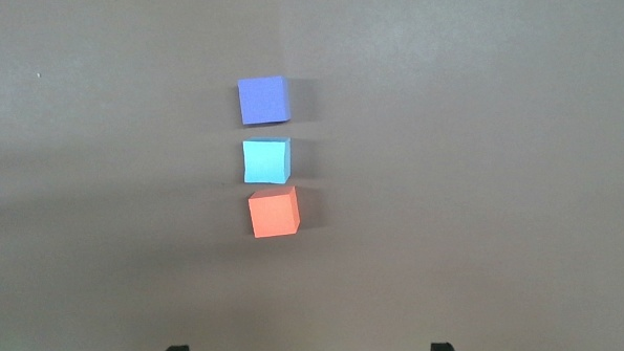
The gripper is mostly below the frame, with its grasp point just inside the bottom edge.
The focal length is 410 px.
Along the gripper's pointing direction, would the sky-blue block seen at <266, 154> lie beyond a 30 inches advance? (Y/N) N.
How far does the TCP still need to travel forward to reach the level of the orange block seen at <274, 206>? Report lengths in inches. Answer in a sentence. Projected onto the approach axis, the distance from the fingertips to the orange block seen at <274, 206> comes to 17.0 inches.
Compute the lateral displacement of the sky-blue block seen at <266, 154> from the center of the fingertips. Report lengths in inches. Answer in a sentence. Measured left/right from the fingertips, the sky-blue block seen at <266, 154> sits 3.4 inches left.
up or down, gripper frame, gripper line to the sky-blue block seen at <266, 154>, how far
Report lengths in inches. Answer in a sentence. In the tool frame, the up-or-down offset from the tool line to the sky-blue block seen at <266, 154> is 3.1 inches up.
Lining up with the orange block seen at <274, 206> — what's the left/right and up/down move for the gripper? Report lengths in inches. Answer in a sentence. The gripper is lined up with the orange block seen at <274, 206> once it moves 3.1 inches left and 0.2 inches up.
